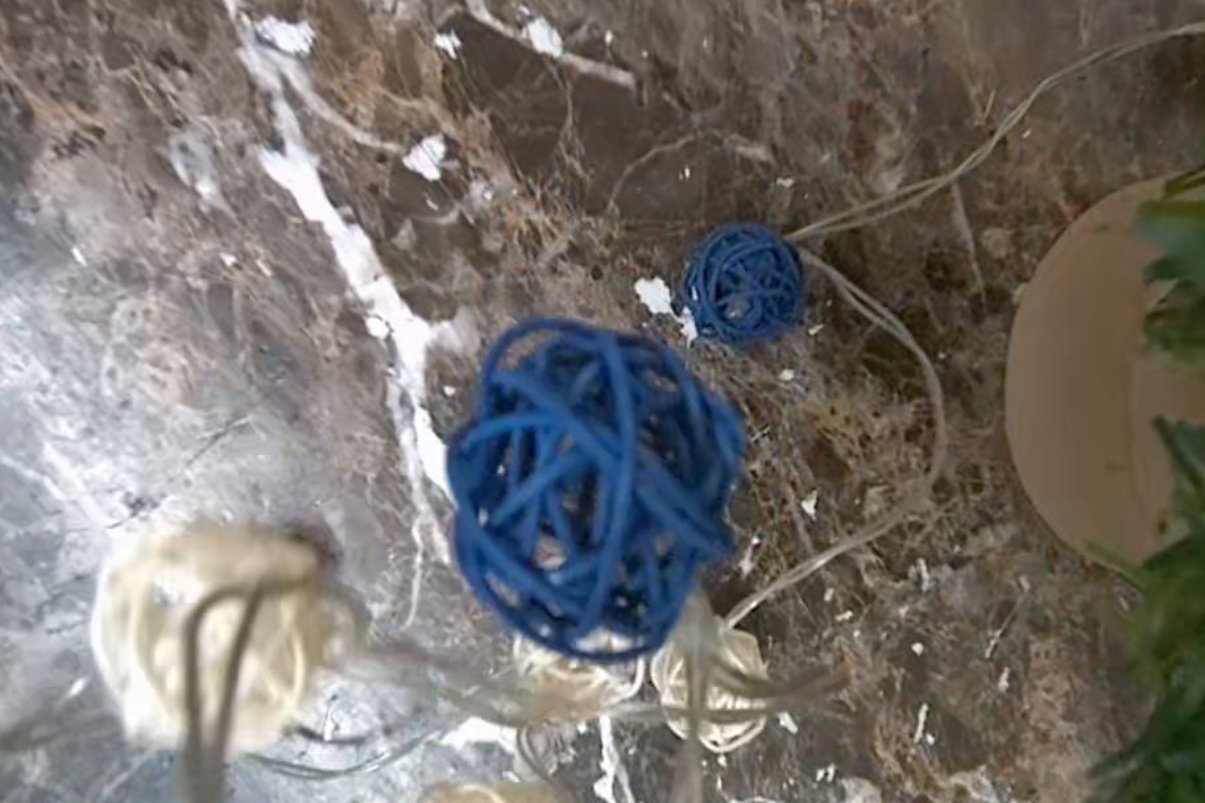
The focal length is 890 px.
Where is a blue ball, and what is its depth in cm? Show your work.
Position in the image: (744, 270)
Opposite edges: (682, 284), (803, 284)
Apparent size = 803 − 682 = 121 px
Physical size ≈ 3.1 cm
Distance from the camera = focal length × physical size / apparent size = 890 × 3.1 / 121 = 22.8 cm
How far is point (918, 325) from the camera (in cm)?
24.0
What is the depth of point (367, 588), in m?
0.22
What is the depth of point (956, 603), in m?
0.25
